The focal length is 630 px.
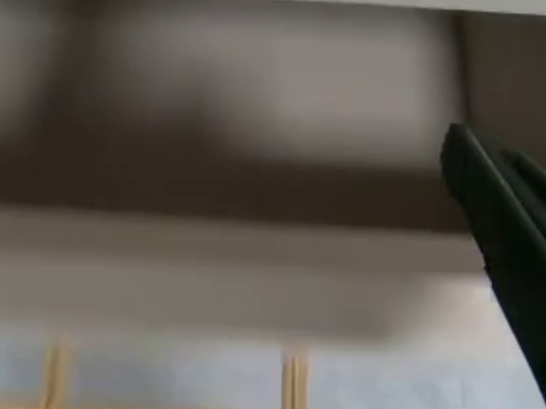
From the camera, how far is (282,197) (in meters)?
0.38

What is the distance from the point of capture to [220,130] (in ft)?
1.25

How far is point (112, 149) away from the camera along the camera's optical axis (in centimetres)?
37.2

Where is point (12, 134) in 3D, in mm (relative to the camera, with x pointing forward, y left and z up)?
(364, 159, 42)

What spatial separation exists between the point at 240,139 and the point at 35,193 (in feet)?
0.42

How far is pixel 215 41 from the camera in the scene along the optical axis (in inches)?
15.31

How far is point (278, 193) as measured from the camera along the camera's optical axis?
379 mm

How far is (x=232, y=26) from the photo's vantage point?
392 millimetres

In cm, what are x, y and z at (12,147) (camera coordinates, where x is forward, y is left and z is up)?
(36.3, 15.8, 3.4)

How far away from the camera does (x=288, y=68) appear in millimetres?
390

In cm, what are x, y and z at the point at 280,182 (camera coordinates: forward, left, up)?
(38.0, -0.3, 1.3)

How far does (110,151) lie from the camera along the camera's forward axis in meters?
0.37

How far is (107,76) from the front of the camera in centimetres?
37.8
